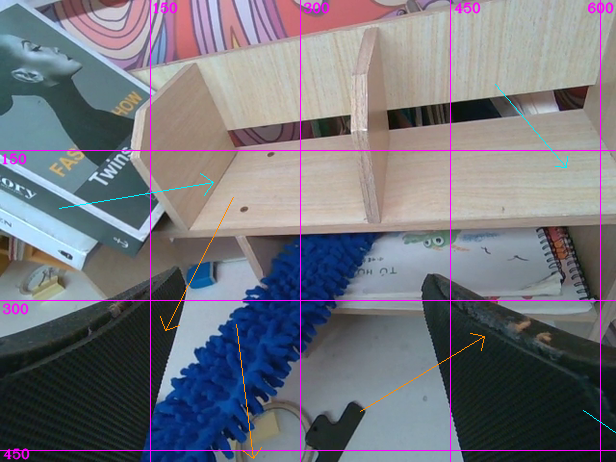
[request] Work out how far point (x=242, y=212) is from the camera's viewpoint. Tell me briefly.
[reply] Looks like 37.5 cm.
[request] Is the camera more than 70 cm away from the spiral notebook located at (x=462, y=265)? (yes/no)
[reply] No.
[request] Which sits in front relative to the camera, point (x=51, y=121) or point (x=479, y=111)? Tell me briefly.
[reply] That would be point (x=51, y=121).
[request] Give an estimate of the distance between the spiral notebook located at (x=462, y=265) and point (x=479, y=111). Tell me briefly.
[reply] roughly 21.3 cm
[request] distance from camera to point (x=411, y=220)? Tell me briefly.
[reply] Depth: 31.2 cm.
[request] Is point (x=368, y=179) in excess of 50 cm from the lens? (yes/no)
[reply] No.
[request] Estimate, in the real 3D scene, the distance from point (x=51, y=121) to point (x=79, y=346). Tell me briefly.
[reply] approx 34.0 cm
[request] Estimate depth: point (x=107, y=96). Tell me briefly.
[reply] Close to 38.3 cm.
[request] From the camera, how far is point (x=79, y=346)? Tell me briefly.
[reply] The depth is 8.1 cm.
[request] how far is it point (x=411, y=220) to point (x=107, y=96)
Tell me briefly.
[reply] Straight line: 32.3 cm.
